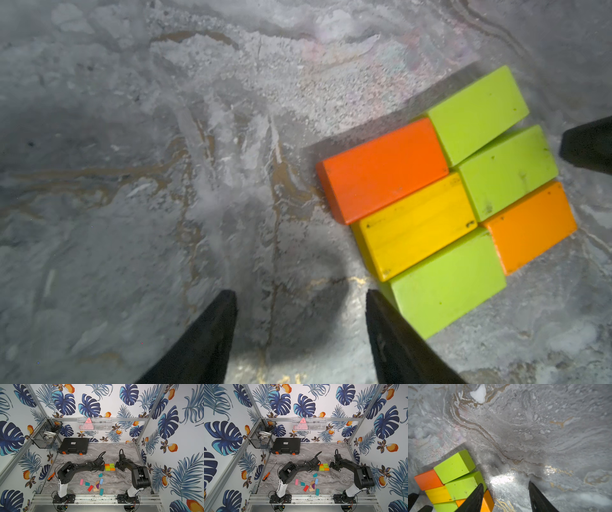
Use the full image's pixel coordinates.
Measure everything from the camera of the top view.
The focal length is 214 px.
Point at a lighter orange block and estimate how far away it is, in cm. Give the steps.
Pixel: (530, 225)
Opposite edges: (516, 202), (546, 250)
Size in the image = sqrt((546 - 516)^2 + (250 - 202)^2) = 57 px
Real size: about 2.8 cm
Distance from the camera = focal length * real size / size in the image = 214 * 2.8 / 57 = 10.5 cm
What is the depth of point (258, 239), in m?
0.101
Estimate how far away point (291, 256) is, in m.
0.103
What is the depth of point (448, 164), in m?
0.108
